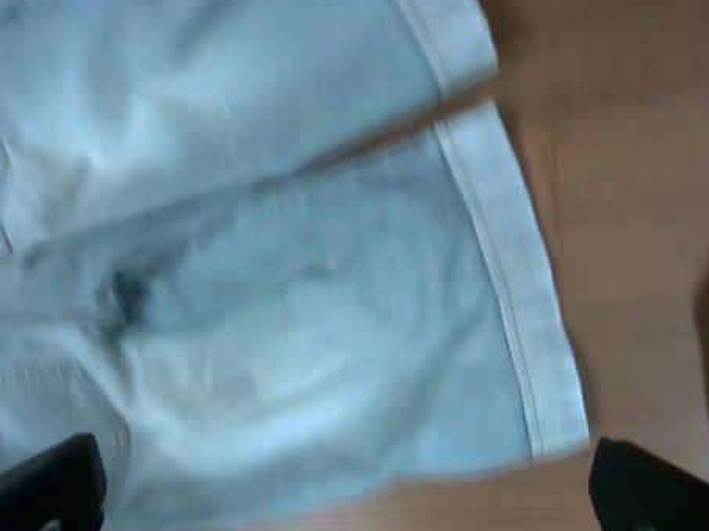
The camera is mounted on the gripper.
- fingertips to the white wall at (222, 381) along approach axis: White wall not found
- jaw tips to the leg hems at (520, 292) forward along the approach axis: 19 cm
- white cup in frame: NO
